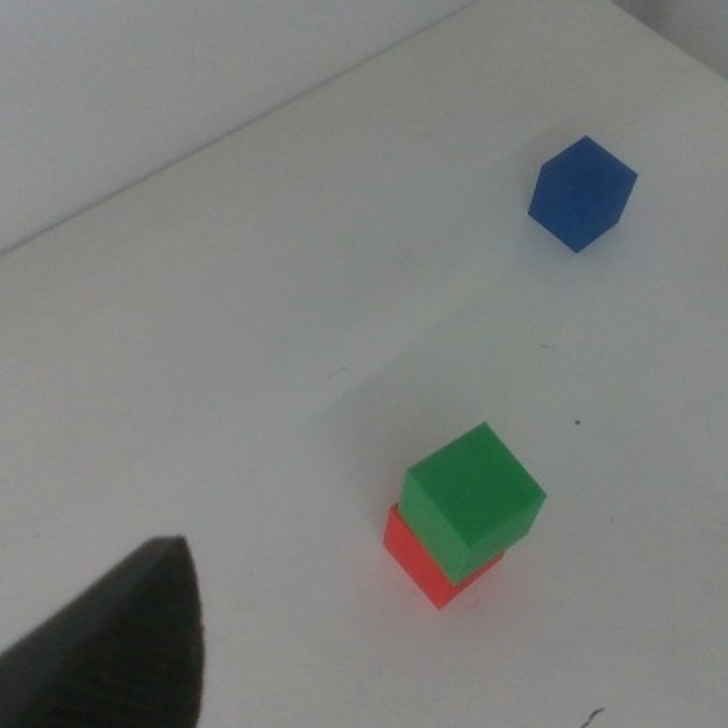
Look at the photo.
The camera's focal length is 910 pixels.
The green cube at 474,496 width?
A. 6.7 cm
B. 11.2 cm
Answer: A.
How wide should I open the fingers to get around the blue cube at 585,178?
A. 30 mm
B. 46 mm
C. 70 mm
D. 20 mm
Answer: C.
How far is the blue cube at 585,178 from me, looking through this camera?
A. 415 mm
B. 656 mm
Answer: B.
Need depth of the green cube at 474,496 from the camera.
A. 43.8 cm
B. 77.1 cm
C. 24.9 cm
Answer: A.
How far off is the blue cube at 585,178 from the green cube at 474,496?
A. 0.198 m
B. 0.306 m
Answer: B.
